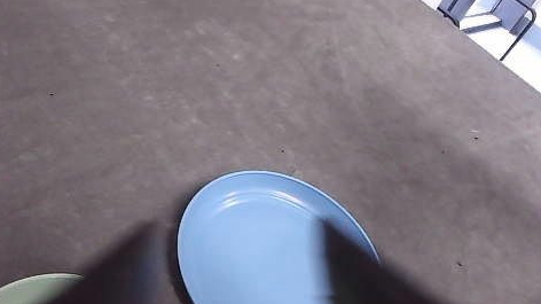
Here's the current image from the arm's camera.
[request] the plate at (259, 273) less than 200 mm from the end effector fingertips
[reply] no
